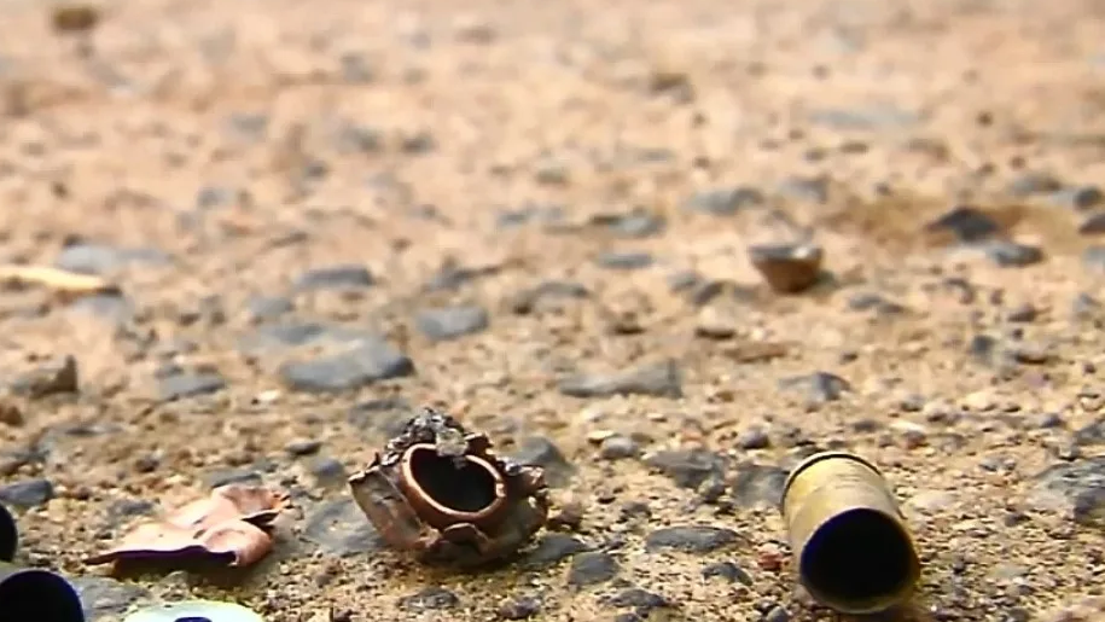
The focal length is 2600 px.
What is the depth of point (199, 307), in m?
0.36
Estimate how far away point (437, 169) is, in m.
0.43
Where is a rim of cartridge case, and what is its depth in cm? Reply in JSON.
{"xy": [816, 460], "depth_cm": 27.3}
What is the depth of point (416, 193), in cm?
41.5
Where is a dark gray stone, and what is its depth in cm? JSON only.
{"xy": [348, 368], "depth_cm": 33.4}
